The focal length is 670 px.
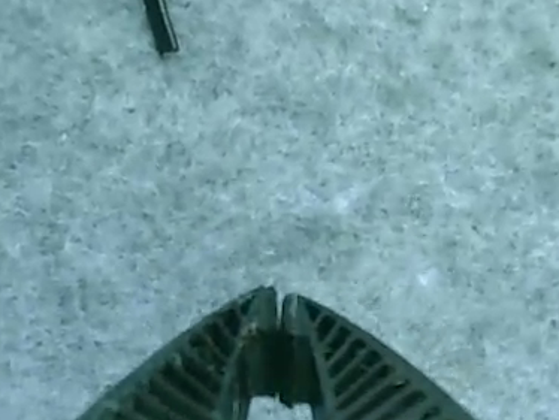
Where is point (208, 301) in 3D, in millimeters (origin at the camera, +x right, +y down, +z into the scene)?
(-14, 18, 136)

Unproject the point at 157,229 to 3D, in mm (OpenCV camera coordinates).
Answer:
(-24, 4, 138)

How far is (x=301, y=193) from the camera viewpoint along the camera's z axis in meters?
0.138

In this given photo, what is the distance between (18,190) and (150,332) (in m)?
0.038

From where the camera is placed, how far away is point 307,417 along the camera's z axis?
13.2cm

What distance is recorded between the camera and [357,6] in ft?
0.468

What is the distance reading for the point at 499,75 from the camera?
5.53 inches

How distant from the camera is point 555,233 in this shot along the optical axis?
0.136 metres

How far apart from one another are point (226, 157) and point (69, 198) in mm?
32

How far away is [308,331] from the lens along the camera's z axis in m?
0.112

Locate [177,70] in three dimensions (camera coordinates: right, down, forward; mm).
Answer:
(-21, -29, 142)

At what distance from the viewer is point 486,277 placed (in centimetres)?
13.6

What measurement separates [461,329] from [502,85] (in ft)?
0.172

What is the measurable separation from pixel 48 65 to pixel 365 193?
70mm

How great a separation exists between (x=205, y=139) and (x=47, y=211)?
34mm

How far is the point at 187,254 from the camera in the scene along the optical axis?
137 millimetres

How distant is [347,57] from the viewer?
0.464 feet
